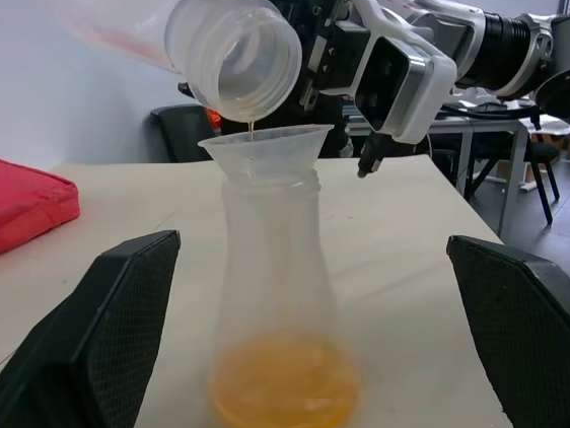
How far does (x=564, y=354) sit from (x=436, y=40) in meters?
0.267

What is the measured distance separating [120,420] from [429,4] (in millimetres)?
312

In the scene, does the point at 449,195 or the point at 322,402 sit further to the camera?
the point at 449,195

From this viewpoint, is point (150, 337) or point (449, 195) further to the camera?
point (449, 195)

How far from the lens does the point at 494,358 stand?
7.7 cm

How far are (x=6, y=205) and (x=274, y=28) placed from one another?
442mm

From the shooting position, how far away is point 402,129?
0.204 meters

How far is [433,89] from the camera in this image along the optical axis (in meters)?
0.186

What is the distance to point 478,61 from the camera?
0.286 m

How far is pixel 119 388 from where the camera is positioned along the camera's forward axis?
0.211 ft

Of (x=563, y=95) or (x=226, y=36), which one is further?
(x=563, y=95)

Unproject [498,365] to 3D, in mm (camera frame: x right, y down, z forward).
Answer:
(41, 29, 75)

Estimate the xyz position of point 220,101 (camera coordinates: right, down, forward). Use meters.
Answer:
(-0.028, -0.049, 0.174)

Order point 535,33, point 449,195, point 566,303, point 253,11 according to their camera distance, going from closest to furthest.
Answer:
point 566,303
point 253,11
point 535,33
point 449,195

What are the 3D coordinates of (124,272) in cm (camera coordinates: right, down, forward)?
(-2.8, 1.0, 6.9)

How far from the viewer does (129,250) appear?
0.254ft

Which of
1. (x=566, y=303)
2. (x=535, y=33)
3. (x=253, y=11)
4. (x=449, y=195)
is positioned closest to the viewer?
(x=566, y=303)

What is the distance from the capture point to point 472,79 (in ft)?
0.987

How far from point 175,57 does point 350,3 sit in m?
0.093

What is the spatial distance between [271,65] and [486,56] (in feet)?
0.634

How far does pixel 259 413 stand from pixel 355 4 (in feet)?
0.728

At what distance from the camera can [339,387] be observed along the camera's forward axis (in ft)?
0.718

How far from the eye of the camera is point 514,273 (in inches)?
2.85
